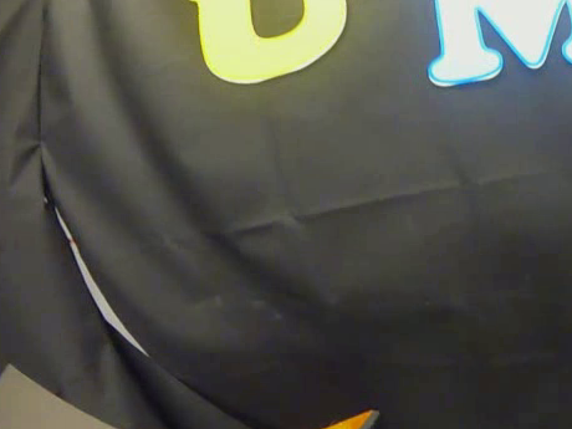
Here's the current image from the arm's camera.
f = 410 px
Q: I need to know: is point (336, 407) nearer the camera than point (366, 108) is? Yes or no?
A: No.
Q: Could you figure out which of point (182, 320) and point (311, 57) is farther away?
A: Point (182, 320).
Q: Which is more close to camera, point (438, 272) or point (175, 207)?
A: Point (438, 272).
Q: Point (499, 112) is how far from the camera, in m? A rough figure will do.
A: 0.52 metres.
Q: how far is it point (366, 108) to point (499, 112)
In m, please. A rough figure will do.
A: 0.20 metres.
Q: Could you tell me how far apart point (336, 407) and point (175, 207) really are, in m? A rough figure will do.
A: 0.61 metres.
